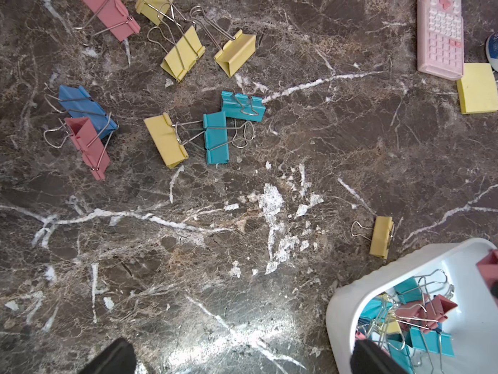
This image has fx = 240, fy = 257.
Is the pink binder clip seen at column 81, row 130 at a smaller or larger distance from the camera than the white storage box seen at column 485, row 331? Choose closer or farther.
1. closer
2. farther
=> 1.
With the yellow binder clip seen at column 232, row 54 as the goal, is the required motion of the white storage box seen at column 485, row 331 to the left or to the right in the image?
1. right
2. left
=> 2.
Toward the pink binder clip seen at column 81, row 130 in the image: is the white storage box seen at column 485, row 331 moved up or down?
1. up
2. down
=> 1.
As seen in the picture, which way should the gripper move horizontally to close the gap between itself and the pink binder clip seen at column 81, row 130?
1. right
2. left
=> 2.
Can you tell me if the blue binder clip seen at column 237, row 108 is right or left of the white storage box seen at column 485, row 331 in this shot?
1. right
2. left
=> 2.
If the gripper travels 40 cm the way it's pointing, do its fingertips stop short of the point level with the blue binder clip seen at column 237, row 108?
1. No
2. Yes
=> 1.
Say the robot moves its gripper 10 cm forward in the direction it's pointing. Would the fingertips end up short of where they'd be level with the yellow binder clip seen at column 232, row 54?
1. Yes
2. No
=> 1.
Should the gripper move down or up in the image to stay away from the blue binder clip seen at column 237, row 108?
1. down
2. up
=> 1.
